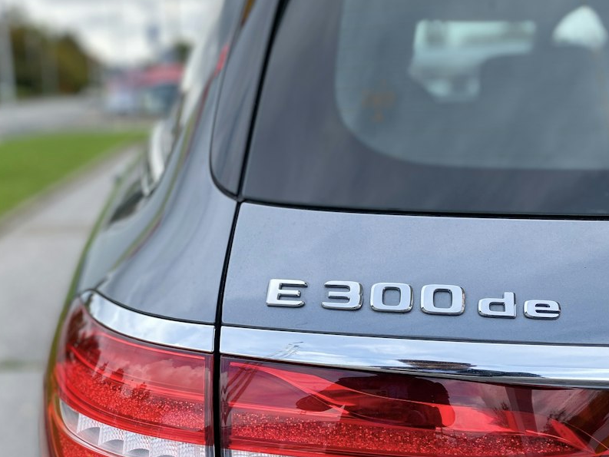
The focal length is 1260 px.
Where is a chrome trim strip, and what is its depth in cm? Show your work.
Position in the image: (149, 325)
Endpoints: (85, 306), (213, 344)
Apparent size = sqrt((213 - 85)^2 + (344 - 306)^2) = 134 px
Actual size: about 11.6 cm
Depth = focal length * actual size / apparent size = 1260 * 11.6 / 134 = 109.1 cm
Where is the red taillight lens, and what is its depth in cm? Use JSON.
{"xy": [131, 429], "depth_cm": 110.2}
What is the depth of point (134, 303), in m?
1.128
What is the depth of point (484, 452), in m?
1.019
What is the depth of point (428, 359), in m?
1.010
